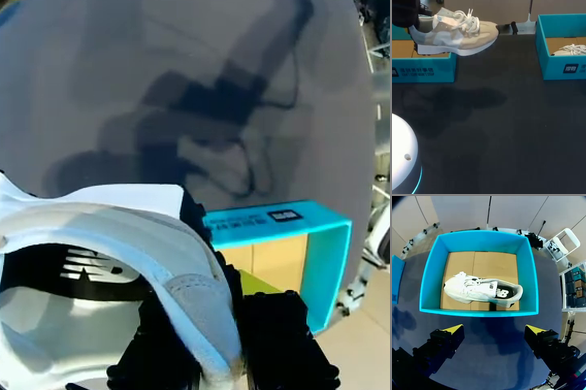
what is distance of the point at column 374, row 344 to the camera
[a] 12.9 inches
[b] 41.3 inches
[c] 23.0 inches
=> [b]
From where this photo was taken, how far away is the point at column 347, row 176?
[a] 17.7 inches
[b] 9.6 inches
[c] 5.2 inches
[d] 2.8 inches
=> [a]
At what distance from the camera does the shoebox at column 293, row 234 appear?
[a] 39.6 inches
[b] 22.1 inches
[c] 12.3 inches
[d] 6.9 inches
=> [c]
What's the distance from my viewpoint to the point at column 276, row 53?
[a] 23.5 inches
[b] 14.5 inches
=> [b]
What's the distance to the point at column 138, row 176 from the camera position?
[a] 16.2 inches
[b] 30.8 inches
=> [a]
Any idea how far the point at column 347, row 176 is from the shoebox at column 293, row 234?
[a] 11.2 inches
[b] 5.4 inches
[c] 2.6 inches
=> [a]
